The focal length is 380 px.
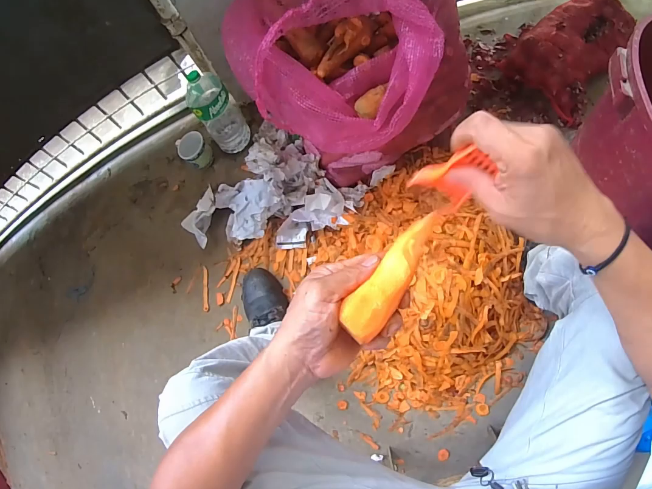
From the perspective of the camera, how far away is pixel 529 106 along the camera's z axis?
0.90m

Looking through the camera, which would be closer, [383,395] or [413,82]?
[413,82]

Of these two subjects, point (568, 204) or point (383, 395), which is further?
point (383, 395)

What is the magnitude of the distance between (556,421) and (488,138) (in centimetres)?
32.7

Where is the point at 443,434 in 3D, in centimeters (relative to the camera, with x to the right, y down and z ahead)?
(25.1, 45.7, 77.3)

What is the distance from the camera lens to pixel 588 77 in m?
0.79

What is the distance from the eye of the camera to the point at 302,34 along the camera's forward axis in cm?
60.3

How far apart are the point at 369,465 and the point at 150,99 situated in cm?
126.1

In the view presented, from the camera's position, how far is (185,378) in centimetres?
41.7

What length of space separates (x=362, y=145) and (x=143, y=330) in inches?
33.32

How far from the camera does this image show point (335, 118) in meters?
0.62

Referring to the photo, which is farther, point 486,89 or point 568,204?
point 486,89

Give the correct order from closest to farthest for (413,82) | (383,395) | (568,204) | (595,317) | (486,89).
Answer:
(568,204) → (595,317) → (413,82) → (383,395) → (486,89)

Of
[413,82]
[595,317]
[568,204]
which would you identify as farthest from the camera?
[413,82]

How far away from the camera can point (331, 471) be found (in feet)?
1.33

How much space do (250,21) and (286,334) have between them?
56.5 cm

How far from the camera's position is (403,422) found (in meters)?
0.80

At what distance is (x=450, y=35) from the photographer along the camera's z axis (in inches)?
23.96

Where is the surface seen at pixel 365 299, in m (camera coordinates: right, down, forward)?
(0.033, 0.047, 0.316)

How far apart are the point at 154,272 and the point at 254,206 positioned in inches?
16.01

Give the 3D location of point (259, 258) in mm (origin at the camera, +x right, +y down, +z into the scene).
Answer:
(-173, 38, 963)

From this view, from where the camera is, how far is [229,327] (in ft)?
3.10

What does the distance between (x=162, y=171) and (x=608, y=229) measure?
3.856 ft
